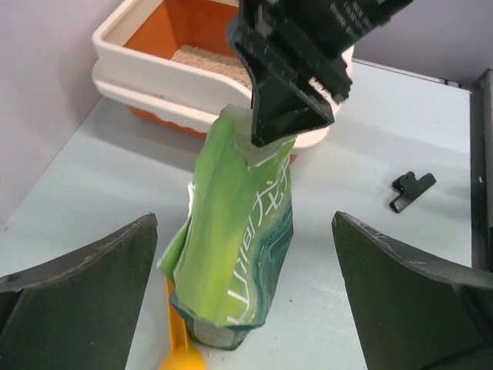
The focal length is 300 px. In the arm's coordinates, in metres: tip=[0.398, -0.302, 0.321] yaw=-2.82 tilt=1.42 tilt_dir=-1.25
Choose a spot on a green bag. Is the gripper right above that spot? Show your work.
Green bag: pixel (223, 260)
Going straight down, the gripper lands at: (250, 283)
Gap right in the image: about -0.019 m
Gap up in the image: about 0.005 m
Image right, in the arm's axes = (cos(yaw), sin(yaw)) = (cos(-2.82), sin(-2.82)) = (-0.949, -0.316)
Image up, in the arm's axes = (-sin(yaw), cos(yaw)) = (0.316, -0.949)
Move = gap right * image right + gap up * image up = -0.019 * (-0.949, -0.316) + 0.005 * (0.316, -0.949) = (0.020, 0.001) m
Target = tip + move = (0.398, -0.302) + (0.020, 0.001) = (0.418, -0.301) m
Distance to move = sqrt(0.020^2 + 0.001^2) = 0.02002 m
Lined up (within 0.02 m)? 0.02002 >= 0.02, so no
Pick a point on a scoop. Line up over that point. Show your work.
Scoop: pixel (183, 356)
Going straight down, the gripper lands at: (250, 283)
Gap right in the image: about -0.081 m
Gap up in the image: about -0.057 m
Image right, in the arm's axes = (cos(yaw), sin(yaw)) = (cos(-2.82), sin(-2.82)) = (-0.949, -0.316)
Image up, in the arm's axes = (-sin(yaw), cos(yaw)) = (0.316, -0.949)
Move = gap right * image right + gap up * image up = -0.081 * (-0.949, -0.316) + (-0.057) * (0.316, -0.949) = (0.059, 0.080) m
Target = tip + move = (0.398, -0.302) + (0.059, 0.080) = (0.457, -0.222) m
Distance to move = sqrt(0.059^2 + 0.080^2) = 0.099 m
Lined up to begin with (within 0.02 m)? 0.099 >= 0.02, so no
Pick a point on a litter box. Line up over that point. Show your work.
Litter box: pixel (166, 63)
Going straight down, the gripper lands at: (250, 283)
Gap right in the image: about -0.111 m
Gap up in the image: about 0.287 m
Image right, in the arm's axes = (cos(yaw), sin(yaw)) = (cos(-2.82), sin(-2.82)) = (-0.949, -0.316)
Image up, in the arm's axes = (-sin(yaw), cos(yaw)) = (0.316, -0.949)
Move = gap right * image right + gap up * image up = -0.111 * (-0.949, -0.316) + 0.287 * (0.316, -0.949) = (0.196, -0.237) m
Target = tip + move = (0.398, -0.302) + (0.196, -0.237) = (0.594, -0.539) m
Distance to move = sqrt(0.196^2 + (-0.237)^2) = 0.308 m
Lined up to begin with (within 0.02 m)? 0.308 >= 0.02, so no
